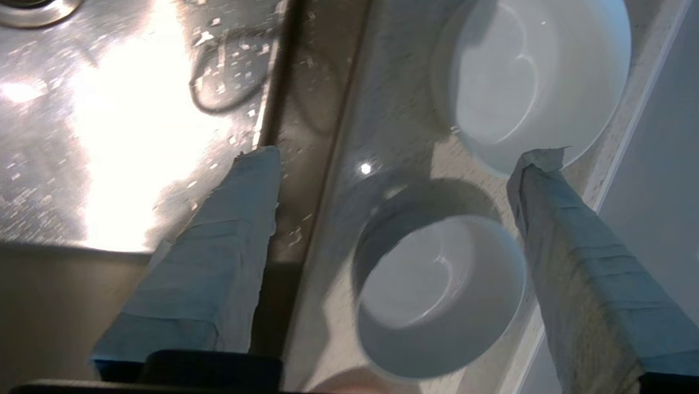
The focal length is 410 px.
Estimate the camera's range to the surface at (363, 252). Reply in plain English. 28.7 cm.
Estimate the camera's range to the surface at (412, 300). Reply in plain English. 31.7 cm.
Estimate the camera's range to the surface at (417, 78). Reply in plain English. 26.2 cm.
